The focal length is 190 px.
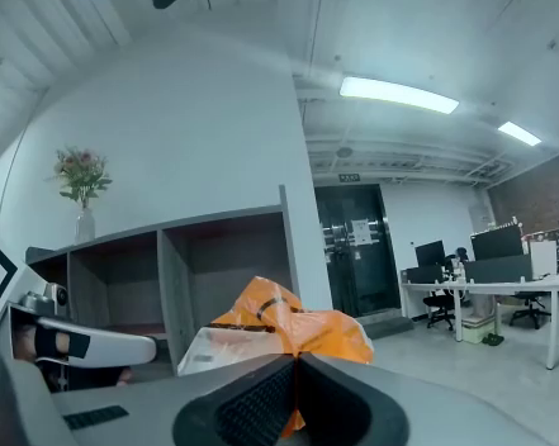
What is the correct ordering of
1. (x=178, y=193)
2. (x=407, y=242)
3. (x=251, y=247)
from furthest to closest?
(x=407, y=242), (x=178, y=193), (x=251, y=247)

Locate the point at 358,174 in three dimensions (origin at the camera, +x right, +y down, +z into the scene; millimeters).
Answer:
(1267, -836, 3009)

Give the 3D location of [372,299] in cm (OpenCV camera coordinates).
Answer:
(158.7, 128.8, 286.8)

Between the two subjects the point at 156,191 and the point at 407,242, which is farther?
the point at 407,242

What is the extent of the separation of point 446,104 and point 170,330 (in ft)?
7.773

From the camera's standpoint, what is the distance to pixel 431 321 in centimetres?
233.1

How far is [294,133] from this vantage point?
58.4cm

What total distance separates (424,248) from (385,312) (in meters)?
1.248

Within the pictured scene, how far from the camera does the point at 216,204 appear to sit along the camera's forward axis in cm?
52.2

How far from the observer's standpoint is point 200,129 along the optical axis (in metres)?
0.601

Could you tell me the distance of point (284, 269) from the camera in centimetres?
46.0

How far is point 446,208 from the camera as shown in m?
3.120

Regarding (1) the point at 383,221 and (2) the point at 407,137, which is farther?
(1) the point at 383,221

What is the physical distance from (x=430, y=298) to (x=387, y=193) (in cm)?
205.6

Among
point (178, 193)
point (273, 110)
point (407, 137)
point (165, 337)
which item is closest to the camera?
point (165, 337)

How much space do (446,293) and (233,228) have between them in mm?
3336

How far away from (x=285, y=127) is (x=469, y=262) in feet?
7.676

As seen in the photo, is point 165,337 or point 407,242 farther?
point 407,242

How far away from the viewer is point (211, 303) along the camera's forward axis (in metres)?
0.441

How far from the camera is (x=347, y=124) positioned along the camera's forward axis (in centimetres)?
208.0

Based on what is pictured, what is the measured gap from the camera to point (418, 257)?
8.469ft

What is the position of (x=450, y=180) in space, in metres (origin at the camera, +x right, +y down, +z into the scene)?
(3.385, -1.016, 3.037)

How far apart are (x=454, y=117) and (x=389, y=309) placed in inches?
122.86
